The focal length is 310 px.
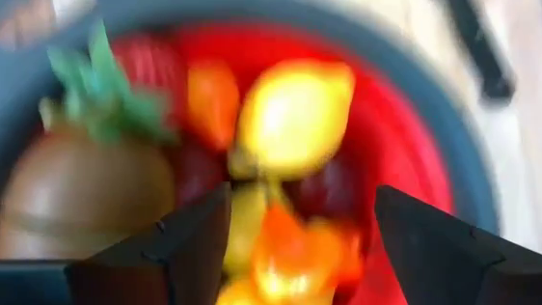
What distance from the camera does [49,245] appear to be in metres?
0.090

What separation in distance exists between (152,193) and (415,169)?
0.116 m

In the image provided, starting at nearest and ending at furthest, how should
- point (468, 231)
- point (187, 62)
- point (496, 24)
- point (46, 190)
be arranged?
point (468, 231), point (46, 190), point (187, 62), point (496, 24)

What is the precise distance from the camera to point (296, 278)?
12.0cm

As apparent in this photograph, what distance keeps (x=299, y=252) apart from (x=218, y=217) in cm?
5.1

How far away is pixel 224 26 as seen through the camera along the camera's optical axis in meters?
0.119

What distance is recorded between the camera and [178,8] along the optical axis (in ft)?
0.359

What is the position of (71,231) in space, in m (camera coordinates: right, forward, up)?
(-0.057, 0.091, -0.023)

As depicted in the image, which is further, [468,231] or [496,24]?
[496,24]

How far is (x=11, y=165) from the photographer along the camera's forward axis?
0.100 metres

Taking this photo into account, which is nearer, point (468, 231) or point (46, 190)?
point (468, 231)

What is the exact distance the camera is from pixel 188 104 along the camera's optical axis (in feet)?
0.393

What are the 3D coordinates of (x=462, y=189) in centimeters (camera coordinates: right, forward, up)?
(8.2, 13.1, -1.6)

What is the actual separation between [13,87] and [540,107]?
328 millimetres

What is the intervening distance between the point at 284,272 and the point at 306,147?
50mm

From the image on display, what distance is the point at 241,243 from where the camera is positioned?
12.6 cm

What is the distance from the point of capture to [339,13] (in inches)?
4.68

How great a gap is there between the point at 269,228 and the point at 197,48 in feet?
0.248

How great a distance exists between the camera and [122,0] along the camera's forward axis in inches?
4.00

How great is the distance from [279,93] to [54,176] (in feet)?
0.259

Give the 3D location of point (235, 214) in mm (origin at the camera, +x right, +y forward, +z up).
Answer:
(-14, 130, -26)

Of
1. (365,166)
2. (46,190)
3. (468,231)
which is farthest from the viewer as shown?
(365,166)
